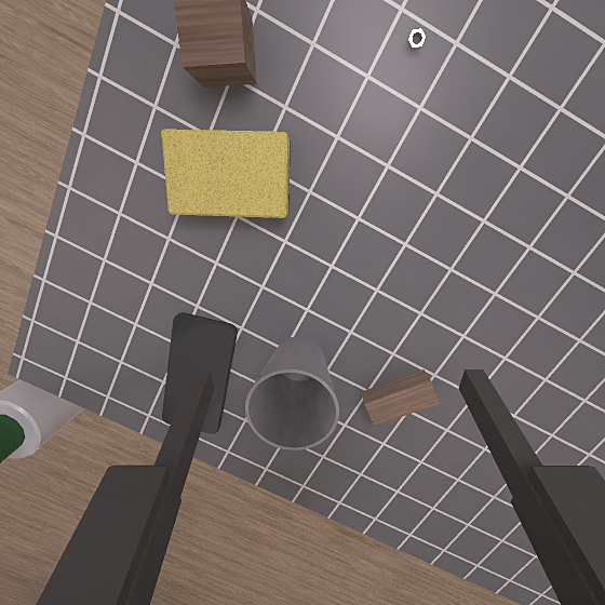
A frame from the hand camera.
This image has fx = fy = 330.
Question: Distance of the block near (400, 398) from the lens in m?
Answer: 0.367 meters

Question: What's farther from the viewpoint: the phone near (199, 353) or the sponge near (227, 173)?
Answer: The phone

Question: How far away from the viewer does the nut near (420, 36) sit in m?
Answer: 0.286 meters

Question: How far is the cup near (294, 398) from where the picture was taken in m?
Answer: 0.365 meters

